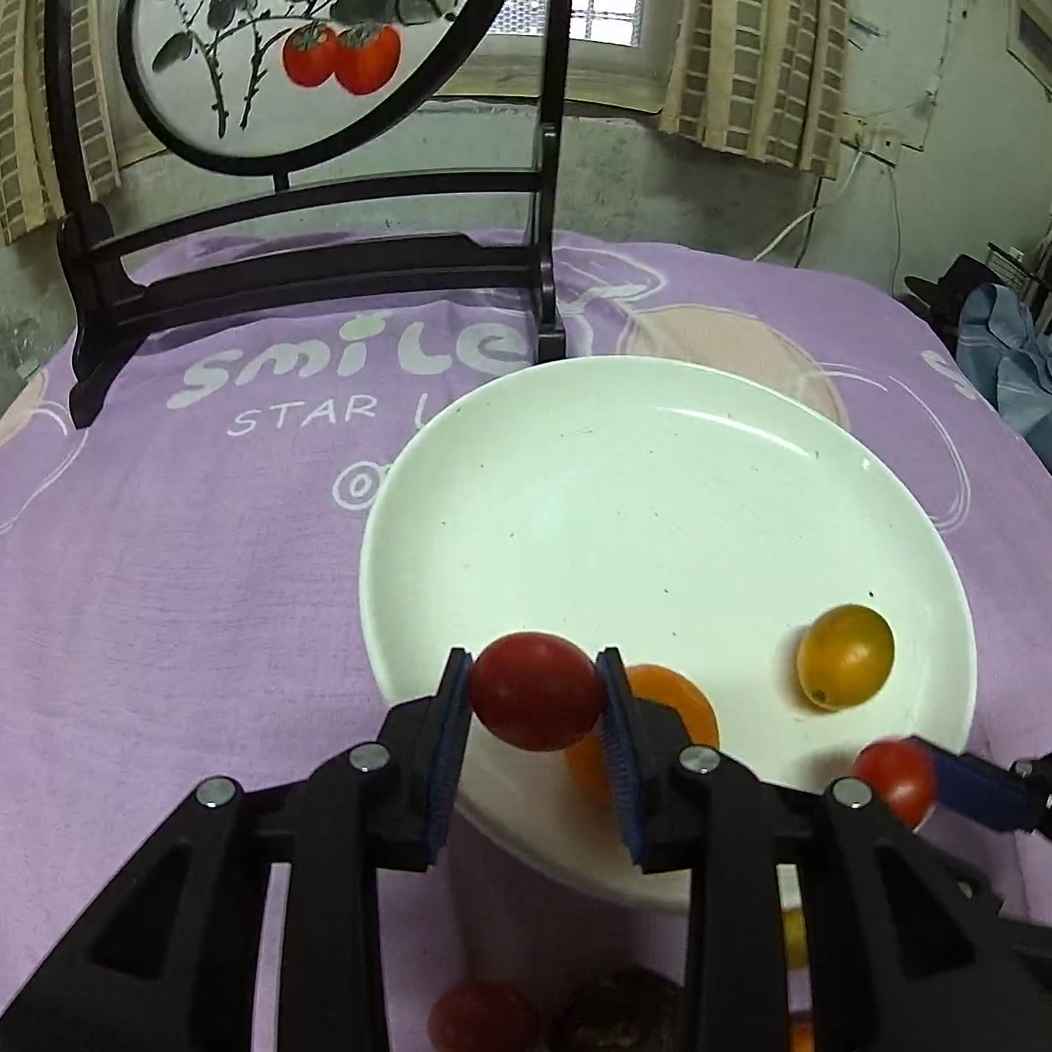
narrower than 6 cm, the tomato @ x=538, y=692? yep
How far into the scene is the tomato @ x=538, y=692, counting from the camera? 10.2 cm
